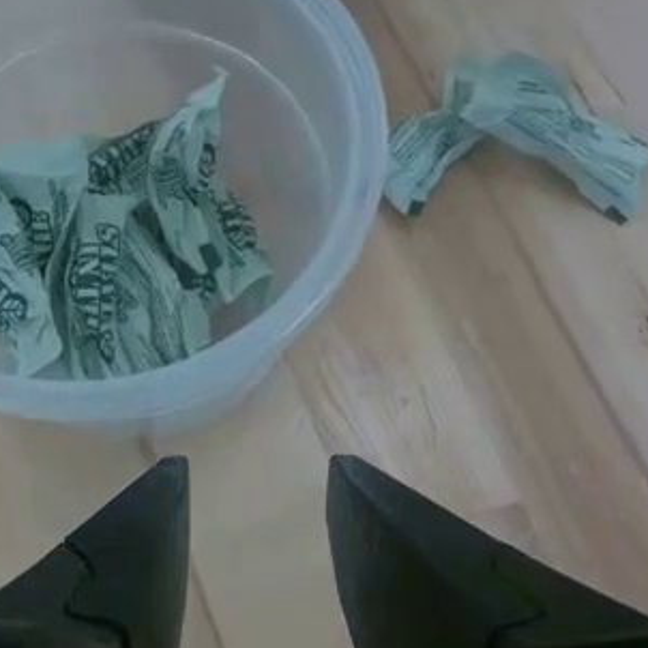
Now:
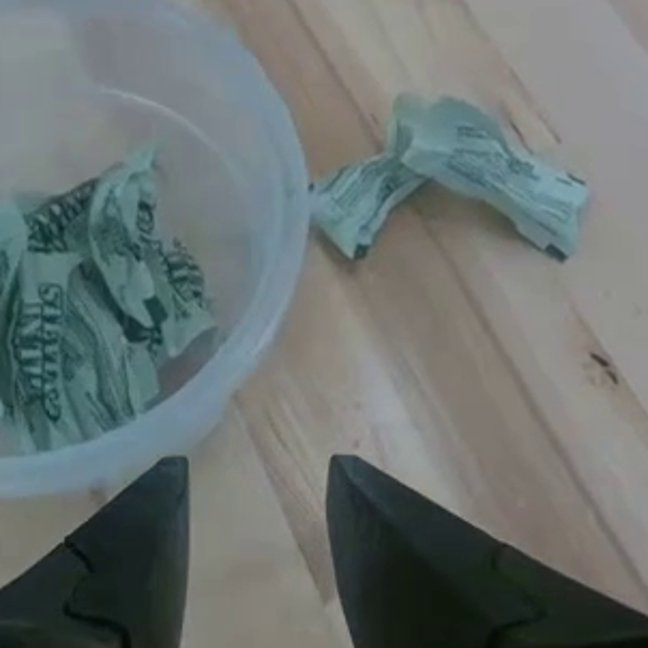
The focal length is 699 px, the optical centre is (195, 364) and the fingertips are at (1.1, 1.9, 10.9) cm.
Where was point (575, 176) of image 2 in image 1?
[638, 137]
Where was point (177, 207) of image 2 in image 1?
[233, 156]
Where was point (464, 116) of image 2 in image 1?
[527, 71]
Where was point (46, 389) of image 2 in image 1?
[101, 329]
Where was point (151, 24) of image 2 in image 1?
out of view
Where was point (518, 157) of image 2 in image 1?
[580, 116]
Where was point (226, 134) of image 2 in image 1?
[298, 72]
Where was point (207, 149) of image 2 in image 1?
[278, 94]
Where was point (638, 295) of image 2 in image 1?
out of view
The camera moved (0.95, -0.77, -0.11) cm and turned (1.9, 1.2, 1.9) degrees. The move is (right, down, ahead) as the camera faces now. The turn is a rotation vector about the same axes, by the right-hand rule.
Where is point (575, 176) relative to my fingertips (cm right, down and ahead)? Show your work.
Match in image 1: (638, 137)
Lens distortion: small
With the camera's turn undone = (638, 137) rotated by (-1.9, -1.2, -1.9) degrees = (606, 151)
Shift in x = 606 - 575 = 31 px
Pixels from centre = 606 - 195 = 411 px
Depth = (focal length × move right - pixels from centre × move ahead) / shift = (699 × 0.95 - 411 × (-0.11)) / 31 = (664.05 - (-45.21)) / 31 = 709.26 / 31 = 22.9 cm
Right of the camera ≈ 12.6 cm
Down from the camera ≈ -6.2 cm
From the fingertips = (right, down, depth) - fingertips = (12.6, -6.2, 22.9) - (1.1, 1.9, 10.9) = (11.5, -8.1, 12.0) cm
Would the fingertips close on that exact spot? no
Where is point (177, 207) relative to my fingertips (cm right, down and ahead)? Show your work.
Match in image 1: (233, 156)
Lens distortion: small
With the camera's turn undone = (233, 156) rotated by (-1.9, -1.2, -1.9) degrees = (212, 180)
Shift in x = 212 - 177 = 35 px
Pixels from centre = 212 - 195 = 17 px
Depth = (focal length × move right - pixels from centre × move ahead) / shift = (699 × 0.95 - 17 × (-0.11)) / 35 = (664.05 - (-1.87)) / 35 = 665.92 / 35 = 19.0 cm
Right of the camera = (x - centre x) × depth / focal length = (177 - 195) × 19.0 / 699 = -0.5 cm
Down from the camera = (y - centre y) × depth / focal length = (207 - 364) × 19.0 / 699 = -4.3 cm
From the fingertips = (right, down, depth) - fingertips = (-0.5, -4.3, 19.0) - (1.1, 1.9, 10.9) = (-1.6, -6.2, 8.1) cm
Would the fingertips close on that exact spot? no
